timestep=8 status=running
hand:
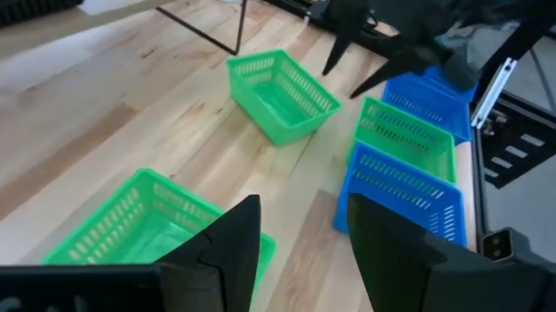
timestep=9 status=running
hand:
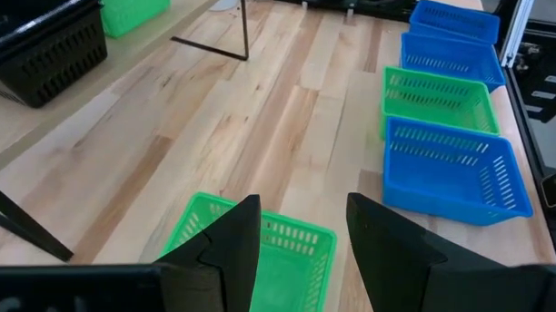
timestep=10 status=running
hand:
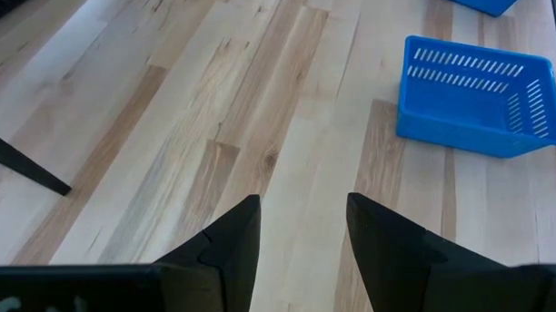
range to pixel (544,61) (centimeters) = 32
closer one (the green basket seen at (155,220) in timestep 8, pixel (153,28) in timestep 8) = green basket seen at (155,220) in timestep 8
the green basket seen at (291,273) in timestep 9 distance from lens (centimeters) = 32
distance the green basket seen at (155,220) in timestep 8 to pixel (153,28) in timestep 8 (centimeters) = 39
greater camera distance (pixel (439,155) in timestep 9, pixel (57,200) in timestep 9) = pixel (439,155) in timestep 9
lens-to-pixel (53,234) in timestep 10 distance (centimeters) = 29
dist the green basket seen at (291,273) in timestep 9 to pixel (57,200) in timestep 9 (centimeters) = 30
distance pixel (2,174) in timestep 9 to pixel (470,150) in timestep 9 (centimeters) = 62
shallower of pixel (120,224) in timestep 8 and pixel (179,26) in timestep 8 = pixel (120,224) in timestep 8
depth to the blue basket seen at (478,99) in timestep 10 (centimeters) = 37
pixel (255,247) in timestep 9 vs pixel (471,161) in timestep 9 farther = pixel (471,161) in timestep 9
